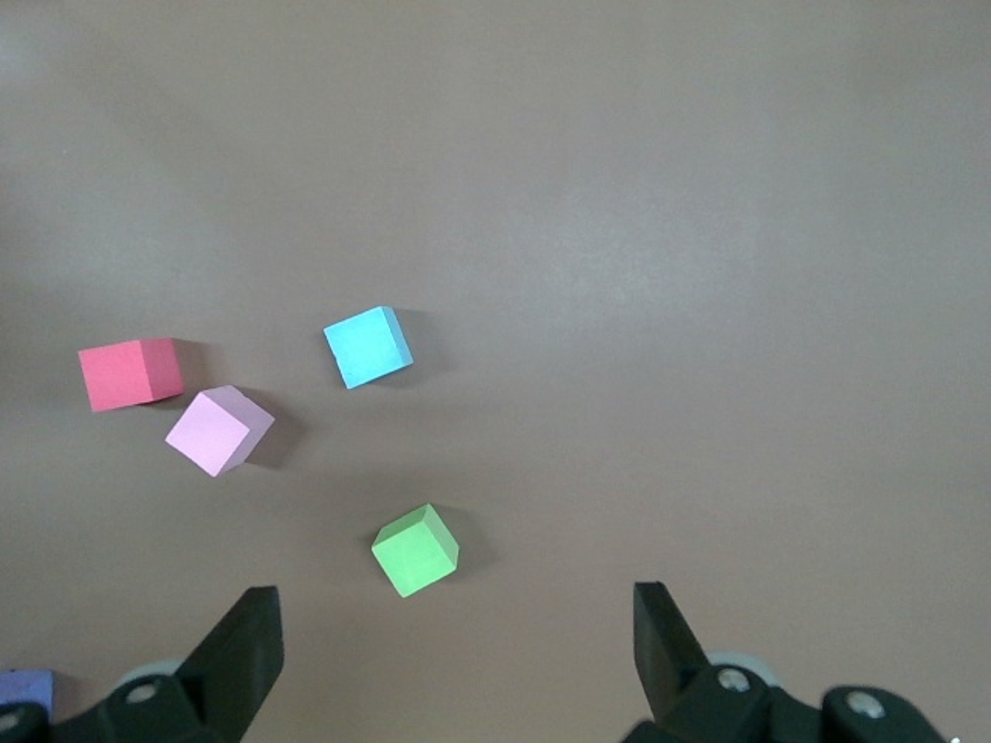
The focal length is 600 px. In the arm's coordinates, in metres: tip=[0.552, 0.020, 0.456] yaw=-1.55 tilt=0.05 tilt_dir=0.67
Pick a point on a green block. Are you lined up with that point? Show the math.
Green block: pixel (414, 548)
Spot straight below the gripper: (497, 397)
Error right in the image ≈ -0.081 m
Error up in the image ≈ -0.137 m
Image right, in the arm's axes = (cos(yaw), sin(yaw)) = (cos(-1.55), sin(-1.55)) = (0.021, -1.000)
Image up, in the arm's axes = (-sin(yaw), cos(yaw)) = (1.000, 0.021)
Move = error right · image right + error up · image up = -0.081 · (0.021, -1.000) + (-0.137) · (1.000, 0.021) = (-0.139, 0.078) m
Goal = tip + move = (0.552, 0.020) + (-0.139, 0.078) = (0.413, 0.098) m
Distance to move = √((-0.139)² + 0.078²) = 0.159 m
Lined up (within 0.02 m)? 0.159 ≥ 0.02, so no
